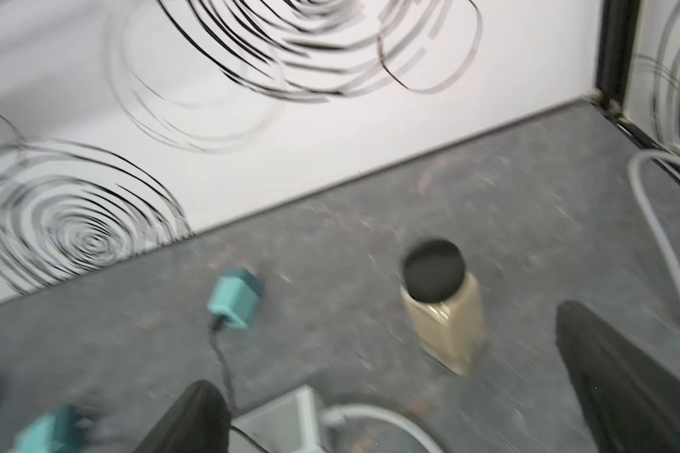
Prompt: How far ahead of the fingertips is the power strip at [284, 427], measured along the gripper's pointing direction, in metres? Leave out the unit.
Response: 0.111

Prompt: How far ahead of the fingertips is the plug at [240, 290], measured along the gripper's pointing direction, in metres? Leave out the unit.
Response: 0.249

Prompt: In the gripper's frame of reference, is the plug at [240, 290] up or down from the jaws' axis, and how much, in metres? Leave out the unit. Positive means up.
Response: -0.184

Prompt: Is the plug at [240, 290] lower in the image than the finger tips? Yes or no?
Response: No.

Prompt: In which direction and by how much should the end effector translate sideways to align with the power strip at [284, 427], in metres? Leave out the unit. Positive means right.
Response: -0.072

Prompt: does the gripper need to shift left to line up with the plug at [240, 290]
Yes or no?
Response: Yes.

